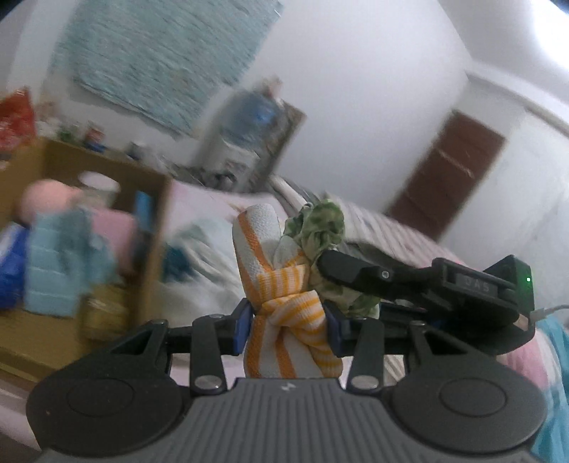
Give an estimate of the distance between the point at (379, 428) and the point at (79, 116). Measure in meters. Reply in plain English.
Answer:
I'd say 2.02 m.
What's the range from the camera to the point at (209, 287)? Measure in meters. Reply in plain English.
Answer:
Maybe 0.33 m.
Point to the white-and-orange striped cloth, then give the depth in meters. Write 'none' for anything that's not in the picture.
Answer:
(281, 285), 0.13 m
Give the pixel coordinates of a brown door. Write 'none' for anything that's not in the picture.
Answer:
(448, 178)
